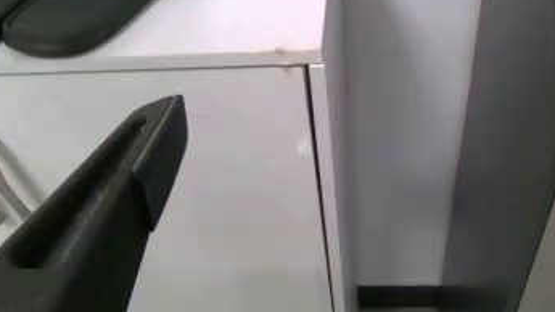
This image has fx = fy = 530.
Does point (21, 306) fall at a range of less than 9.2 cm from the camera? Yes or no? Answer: yes
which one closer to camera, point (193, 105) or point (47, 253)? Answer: point (47, 253)
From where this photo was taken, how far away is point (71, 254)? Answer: 8.2 cm
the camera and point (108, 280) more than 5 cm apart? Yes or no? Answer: yes
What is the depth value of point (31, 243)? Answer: 8.5 cm
